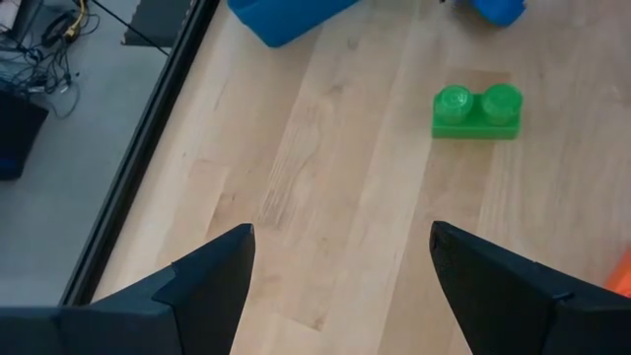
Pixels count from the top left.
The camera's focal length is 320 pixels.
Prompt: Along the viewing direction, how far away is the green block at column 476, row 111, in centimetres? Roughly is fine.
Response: The camera is 24 centimetres from the green block at column 476, row 111.

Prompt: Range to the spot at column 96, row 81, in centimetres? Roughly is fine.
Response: 187 centimetres, roughly.

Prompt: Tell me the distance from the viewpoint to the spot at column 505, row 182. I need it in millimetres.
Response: 243 millimetres from the camera.

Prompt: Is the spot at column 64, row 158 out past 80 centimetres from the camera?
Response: yes

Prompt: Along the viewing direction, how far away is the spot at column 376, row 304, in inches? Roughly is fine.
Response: Approximately 10 inches.

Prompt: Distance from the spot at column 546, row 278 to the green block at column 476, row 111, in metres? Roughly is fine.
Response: Best guess: 0.20 metres.

